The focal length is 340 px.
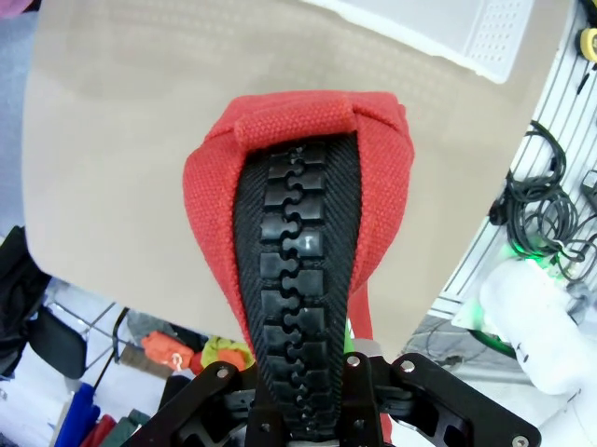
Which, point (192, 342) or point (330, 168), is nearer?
point (330, 168)

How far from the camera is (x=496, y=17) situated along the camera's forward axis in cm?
23.5

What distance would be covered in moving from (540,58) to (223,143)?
0.386 m

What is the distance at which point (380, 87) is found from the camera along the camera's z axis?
0.307 m

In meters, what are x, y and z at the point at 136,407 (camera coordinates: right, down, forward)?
(-1.233, 1.355, 2.110)

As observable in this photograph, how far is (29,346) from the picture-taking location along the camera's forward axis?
2.017 meters

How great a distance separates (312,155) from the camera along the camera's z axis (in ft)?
0.250

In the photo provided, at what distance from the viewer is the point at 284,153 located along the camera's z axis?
7.9cm

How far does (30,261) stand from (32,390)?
2481mm

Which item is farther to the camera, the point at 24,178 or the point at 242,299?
the point at 24,178

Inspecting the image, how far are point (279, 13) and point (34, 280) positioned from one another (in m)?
1.532

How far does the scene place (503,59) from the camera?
0.226 metres

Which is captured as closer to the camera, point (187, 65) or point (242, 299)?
point (242, 299)

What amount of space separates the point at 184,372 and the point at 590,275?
68.25 inches

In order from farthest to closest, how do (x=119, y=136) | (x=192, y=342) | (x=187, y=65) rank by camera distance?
(x=192, y=342) > (x=119, y=136) > (x=187, y=65)

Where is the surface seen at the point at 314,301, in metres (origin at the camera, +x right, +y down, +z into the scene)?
(0.003, 0.015, 0.068)

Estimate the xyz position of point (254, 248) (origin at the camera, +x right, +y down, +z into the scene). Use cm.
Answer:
(-1.0, 0.4, 7.5)

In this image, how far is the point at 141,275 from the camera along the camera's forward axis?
16.52 inches

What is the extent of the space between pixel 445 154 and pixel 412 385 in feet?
0.990

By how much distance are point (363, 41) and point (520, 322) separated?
19.04 inches

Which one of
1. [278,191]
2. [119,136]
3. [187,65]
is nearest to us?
[278,191]

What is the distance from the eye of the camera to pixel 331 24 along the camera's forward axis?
280mm

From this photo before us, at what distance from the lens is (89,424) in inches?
41.70
